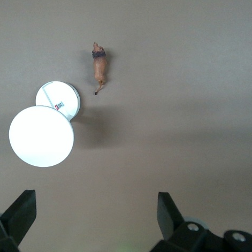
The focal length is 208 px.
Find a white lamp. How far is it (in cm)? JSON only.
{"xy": [57, 100], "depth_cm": 56.8}
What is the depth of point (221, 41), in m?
0.549
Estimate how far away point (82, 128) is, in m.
0.610
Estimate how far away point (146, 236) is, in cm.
66.7
